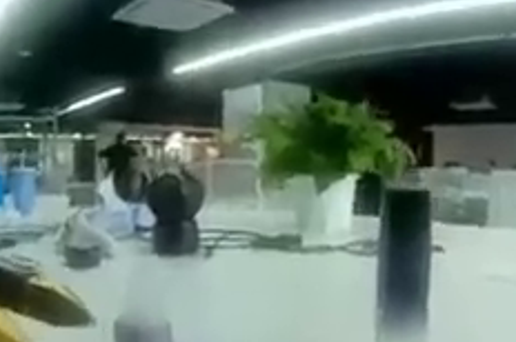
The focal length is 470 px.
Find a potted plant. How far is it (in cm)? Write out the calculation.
Location: (321, 141)
Edges: (289, 186), (388, 122)
Apparent span = sqrt((388 - 289)**2 + (186 - 122)**2) = 118 px
Physical span ~ 28.0 cm
Depth = focal length * physical span / apparent span = 470 * 28.0 / 118 = 111.5 cm
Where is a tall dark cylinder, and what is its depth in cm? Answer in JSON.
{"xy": [405, 225], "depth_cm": 28.9}
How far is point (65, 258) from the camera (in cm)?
64.7
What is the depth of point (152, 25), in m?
4.245
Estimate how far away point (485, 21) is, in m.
3.894
